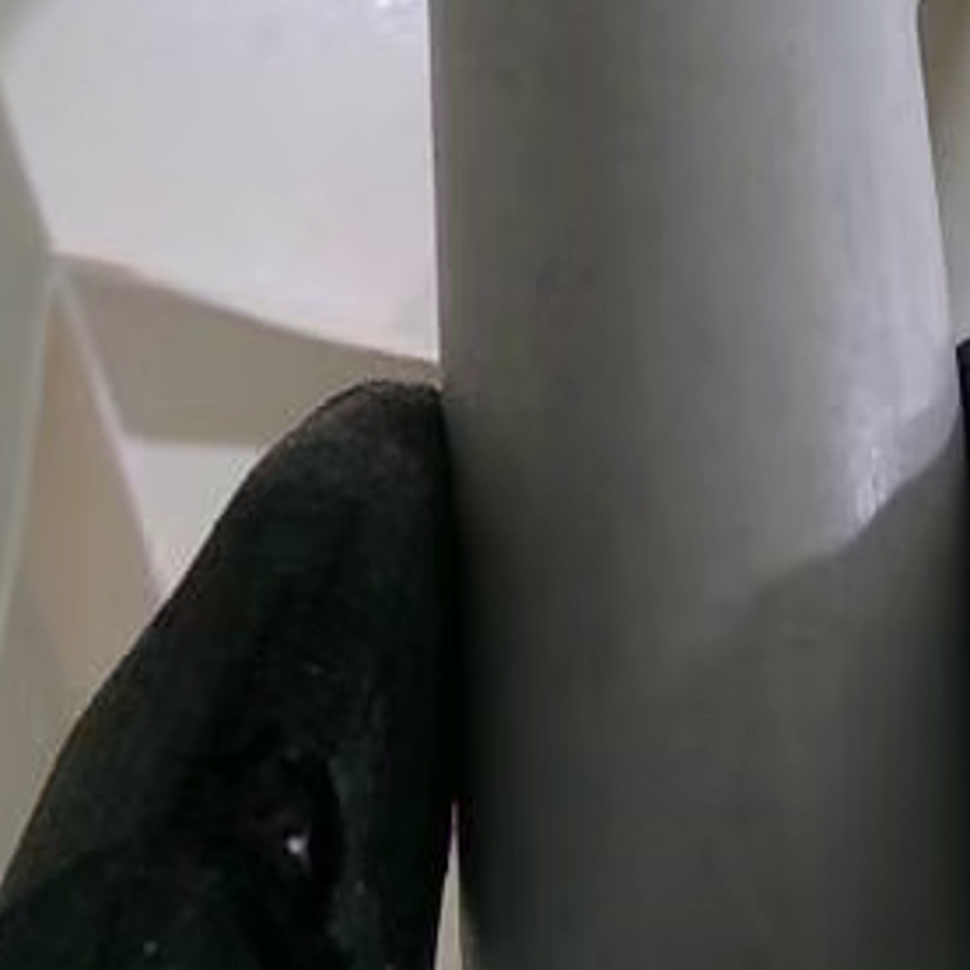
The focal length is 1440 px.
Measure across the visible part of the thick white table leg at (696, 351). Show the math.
Real size ~ 3.1 cm
Endpoints: (447, 360), (947, 342)
Size in pixels = sqrt((947 - 447)**2 + (360 - 342)**2) = 500 px
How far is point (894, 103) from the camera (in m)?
0.091
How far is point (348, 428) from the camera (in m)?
0.086
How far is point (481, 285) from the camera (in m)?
0.089
